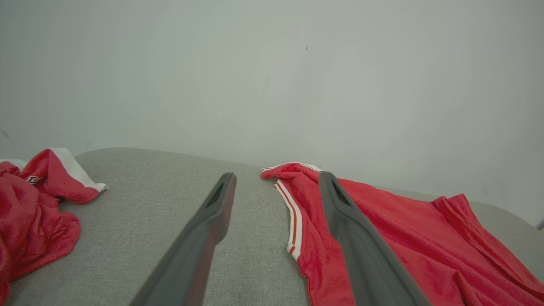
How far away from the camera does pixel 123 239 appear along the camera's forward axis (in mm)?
210

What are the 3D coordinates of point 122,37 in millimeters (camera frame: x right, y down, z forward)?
(-377, -291, 508)

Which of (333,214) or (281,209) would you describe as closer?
(333,214)

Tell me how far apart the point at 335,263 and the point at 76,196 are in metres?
0.294

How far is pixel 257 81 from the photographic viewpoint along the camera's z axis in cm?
57.8

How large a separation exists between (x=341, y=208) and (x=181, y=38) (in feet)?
1.953

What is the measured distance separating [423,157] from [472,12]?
0.450 meters

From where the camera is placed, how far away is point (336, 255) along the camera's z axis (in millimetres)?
229

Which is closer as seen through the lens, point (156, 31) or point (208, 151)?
point (156, 31)

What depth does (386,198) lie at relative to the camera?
1.236 ft

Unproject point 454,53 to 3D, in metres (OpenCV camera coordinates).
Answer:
(0.527, -0.288, 0.581)

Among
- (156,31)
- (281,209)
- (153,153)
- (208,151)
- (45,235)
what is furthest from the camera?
(208,151)

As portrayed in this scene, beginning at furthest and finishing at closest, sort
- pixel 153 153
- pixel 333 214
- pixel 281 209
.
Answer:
pixel 153 153
pixel 281 209
pixel 333 214

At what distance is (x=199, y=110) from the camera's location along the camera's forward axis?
604 mm

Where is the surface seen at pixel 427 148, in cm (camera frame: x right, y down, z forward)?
(53.8, -1.7, 72.0)

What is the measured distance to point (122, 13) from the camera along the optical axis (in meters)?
0.485

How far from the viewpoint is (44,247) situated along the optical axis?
0.567 feet

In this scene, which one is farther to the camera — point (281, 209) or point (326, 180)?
point (281, 209)

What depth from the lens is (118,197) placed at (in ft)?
0.860

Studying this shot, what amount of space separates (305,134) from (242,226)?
1.499ft

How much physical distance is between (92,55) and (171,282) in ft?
2.303

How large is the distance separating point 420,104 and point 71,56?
3.268 ft

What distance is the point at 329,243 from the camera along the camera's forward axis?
244 millimetres
